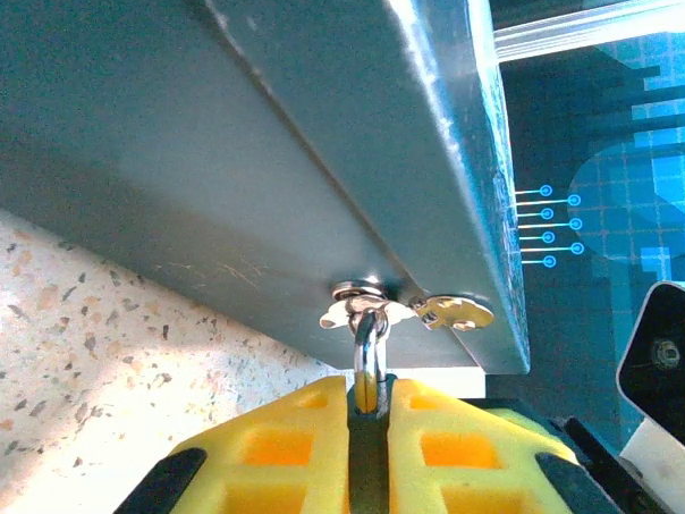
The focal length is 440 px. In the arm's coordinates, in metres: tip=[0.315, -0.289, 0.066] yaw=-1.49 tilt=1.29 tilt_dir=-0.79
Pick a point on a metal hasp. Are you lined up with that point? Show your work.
Metal hasp: at (361, 296)
Going straight down, the gripper lands at: (170, 388)
Offset right in the image ≈ -0.008 m, ignoring height (the point only appears right of the landing spot because of the viewpoint)
Offset up in the image ≈ 0.022 m
Image right, in the arm's axes = (cos(yaw), sin(yaw)) = (cos(-1.49), sin(-1.49)) = (0.081, -0.997)
Image up, in the arm's axes = (-sin(yaw), cos(yaw)) = (0.997, 0.081)
Move = offset right × image right + offset up × image up = -0.008 × (0.081, -0.997) + 0.022 × (0.997, 0.081) = (0.021, 0.010) m
New position = tip + move = (0.315, -0.289) + (0.021, 0.010) = (0.336, -0.279) m
Distance to move = √(0.021² + 0.010²) = 0.023 m
Lined up (within 0.02 m)? 0.023 ≥ 0.02, so no
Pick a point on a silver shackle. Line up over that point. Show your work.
Silver shackle: at (365, 361)
Going straight down, the gripper lands at: (170, 388)
Offset right in the image ≈ -0.011 m, ignoring height (the point only appears right of the landing spot because of the viewpoint)
Offset up in the image ≈ 0.010 m
Image right, in the arm's axes = (cos(yaw), sin(yaw)) = (cos(-1.49), sin(-1.49)) = (0.081, -0.997)
Image up, in the arm's axes = (-sin(yaw), cos(yaw)) = (0.997, 0.081)
Move = offset right × image right + offset up × image up = -0.011 × (0.081, -0.997) + 0.010 × (0.997, 0.081) = (0.009, 0.012) m
New position = tip + move = (0.315, -0.289) + (0.009, 0.012) = (0.324, -0.277) m
Distance to move = √(0.009² + 0.012²) = 0.015 m
Lined up to begin with (within 0.02 m)? 0.015 < 0.02, so yes
